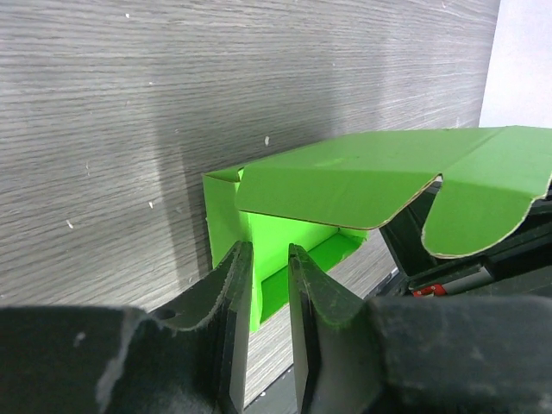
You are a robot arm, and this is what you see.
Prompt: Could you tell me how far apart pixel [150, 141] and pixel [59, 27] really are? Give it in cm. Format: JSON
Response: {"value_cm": 5.1}

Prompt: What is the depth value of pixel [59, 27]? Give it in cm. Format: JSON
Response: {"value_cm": 11.6}

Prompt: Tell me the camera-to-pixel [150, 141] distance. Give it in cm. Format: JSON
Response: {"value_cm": 15.0}

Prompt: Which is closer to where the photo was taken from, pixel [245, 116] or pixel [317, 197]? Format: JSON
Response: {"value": "pixel [317, 197]"}

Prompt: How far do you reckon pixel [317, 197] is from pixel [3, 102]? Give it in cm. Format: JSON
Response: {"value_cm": 11.0}

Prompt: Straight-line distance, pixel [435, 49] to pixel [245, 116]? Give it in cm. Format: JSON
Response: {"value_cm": 29.2}

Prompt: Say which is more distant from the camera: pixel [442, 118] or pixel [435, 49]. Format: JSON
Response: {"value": "pixel [442, 118]"}

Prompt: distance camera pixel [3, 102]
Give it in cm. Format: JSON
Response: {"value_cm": 11.0}

